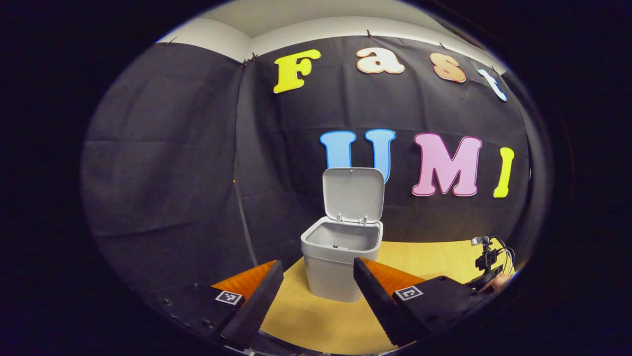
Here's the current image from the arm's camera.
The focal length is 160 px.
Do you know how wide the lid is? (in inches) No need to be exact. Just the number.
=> 8
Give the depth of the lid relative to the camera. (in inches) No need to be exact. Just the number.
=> 19
